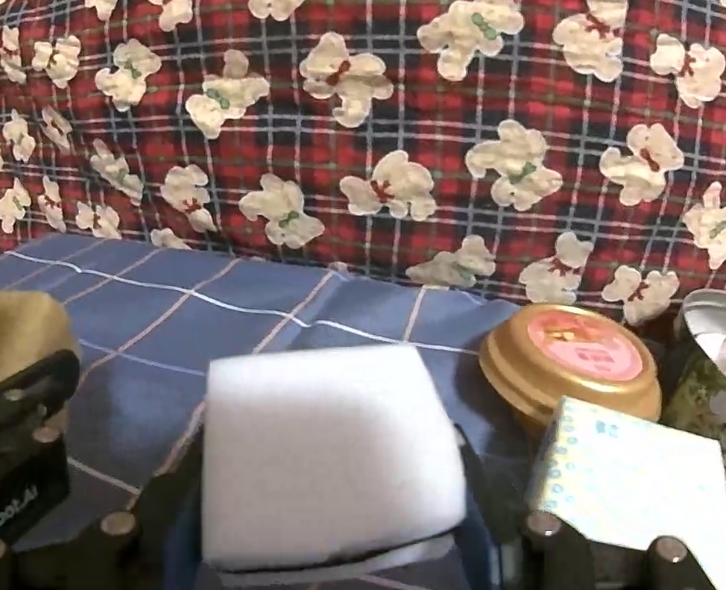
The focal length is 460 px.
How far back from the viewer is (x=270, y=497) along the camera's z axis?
3.31 inches

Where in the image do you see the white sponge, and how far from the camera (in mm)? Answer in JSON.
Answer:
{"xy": [327, 459], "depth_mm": 92}

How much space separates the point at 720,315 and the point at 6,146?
86.1 cm

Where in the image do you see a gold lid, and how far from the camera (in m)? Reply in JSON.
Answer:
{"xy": [573, 362], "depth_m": 0.228}

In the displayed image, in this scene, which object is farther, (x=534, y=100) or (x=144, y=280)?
(x=144, y=280)

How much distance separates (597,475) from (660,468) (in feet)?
0.107

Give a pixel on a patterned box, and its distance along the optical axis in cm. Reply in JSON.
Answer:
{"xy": [631, 481], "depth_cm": 14.3}

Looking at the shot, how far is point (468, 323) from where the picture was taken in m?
0.354

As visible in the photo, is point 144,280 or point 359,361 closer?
point 359,361

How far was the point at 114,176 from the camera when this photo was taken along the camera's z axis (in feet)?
1.387

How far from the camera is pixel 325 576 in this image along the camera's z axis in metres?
0.081

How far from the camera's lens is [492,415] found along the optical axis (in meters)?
0.260

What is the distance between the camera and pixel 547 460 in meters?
0.164

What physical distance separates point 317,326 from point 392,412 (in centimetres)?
23.3

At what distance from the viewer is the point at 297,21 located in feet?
1.005

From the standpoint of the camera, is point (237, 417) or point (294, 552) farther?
point (237, 417)

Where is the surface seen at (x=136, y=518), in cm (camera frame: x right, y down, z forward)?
(-4.2, 4.2, 7.0)

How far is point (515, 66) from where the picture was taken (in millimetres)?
298

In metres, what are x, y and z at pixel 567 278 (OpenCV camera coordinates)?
(0.182, -0.016, 0.378)

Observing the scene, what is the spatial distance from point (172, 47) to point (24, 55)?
212mm
